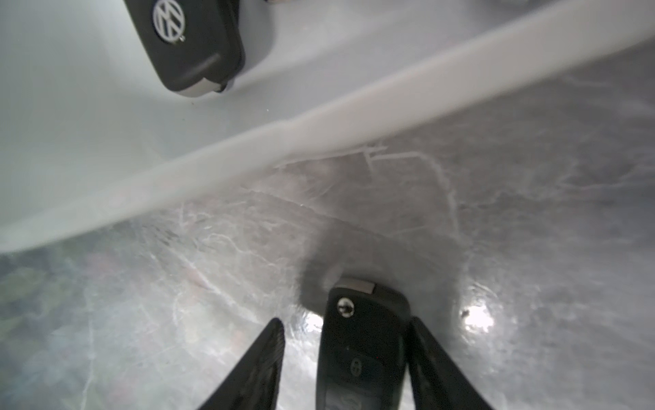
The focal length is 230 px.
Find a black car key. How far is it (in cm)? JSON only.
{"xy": [367, 318], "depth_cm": 7.8}
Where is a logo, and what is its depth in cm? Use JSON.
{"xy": [162, 14], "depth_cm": 7.4}
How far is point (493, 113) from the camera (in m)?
0.08
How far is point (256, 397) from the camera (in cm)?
7.4
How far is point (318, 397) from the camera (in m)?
0.09
